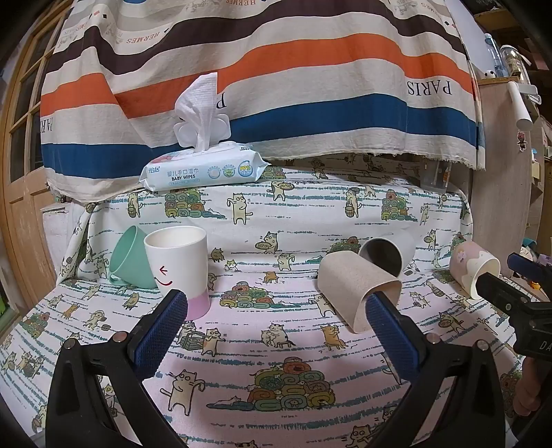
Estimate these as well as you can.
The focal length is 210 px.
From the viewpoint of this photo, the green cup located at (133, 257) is 25.4 centimeters away.
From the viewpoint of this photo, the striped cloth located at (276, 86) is 33.1 centimeters away.
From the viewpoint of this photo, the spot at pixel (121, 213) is 31.8 centimeters away.
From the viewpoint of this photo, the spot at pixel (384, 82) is 27.0 centimeters away.
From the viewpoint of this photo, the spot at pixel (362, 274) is 22.6 centimeters away.
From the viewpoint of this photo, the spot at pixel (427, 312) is 22.9 centimeters away.
